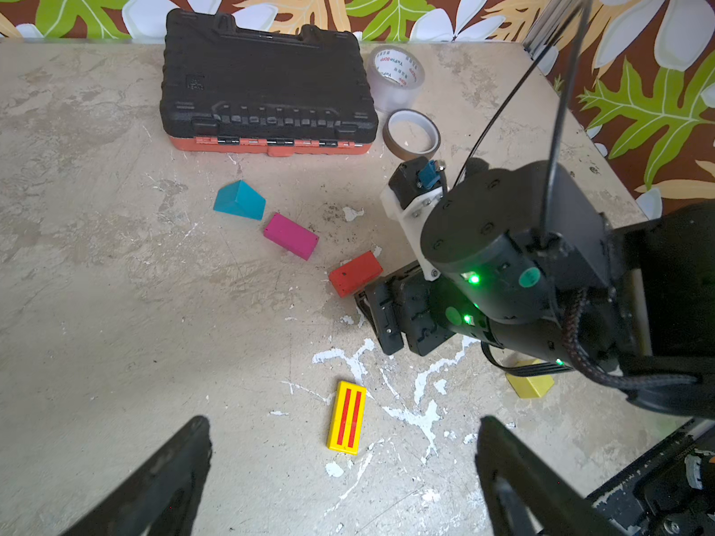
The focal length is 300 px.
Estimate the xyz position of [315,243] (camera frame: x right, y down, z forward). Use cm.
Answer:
(-5.2, -2.7, 35.7)

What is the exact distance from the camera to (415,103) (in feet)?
1.72

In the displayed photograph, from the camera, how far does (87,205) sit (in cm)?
31.8

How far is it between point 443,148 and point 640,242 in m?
0.37

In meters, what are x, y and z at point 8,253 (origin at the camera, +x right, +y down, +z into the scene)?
(-0.345, -0.013, 0.281)

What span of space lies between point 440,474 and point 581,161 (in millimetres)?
575

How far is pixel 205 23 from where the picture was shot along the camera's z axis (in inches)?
15.25

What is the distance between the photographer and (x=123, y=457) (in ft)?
0.82

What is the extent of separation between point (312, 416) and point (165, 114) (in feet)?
1.14

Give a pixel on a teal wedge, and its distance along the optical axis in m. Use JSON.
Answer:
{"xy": [240, 200], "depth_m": 0.340}

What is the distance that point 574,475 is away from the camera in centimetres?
35.0

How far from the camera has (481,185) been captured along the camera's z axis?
160 millimetres

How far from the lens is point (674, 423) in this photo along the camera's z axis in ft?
1.35

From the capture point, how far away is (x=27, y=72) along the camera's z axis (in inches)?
14.16

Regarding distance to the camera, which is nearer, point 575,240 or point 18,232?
point 575,240

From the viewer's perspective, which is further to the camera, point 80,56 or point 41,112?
point 80,56

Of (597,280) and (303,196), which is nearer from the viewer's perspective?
(597,280)

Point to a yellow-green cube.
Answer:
(529,383)

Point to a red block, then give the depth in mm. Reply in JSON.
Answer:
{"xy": [355, 274], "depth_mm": 354}

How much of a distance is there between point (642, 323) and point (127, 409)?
37.2 centimetres
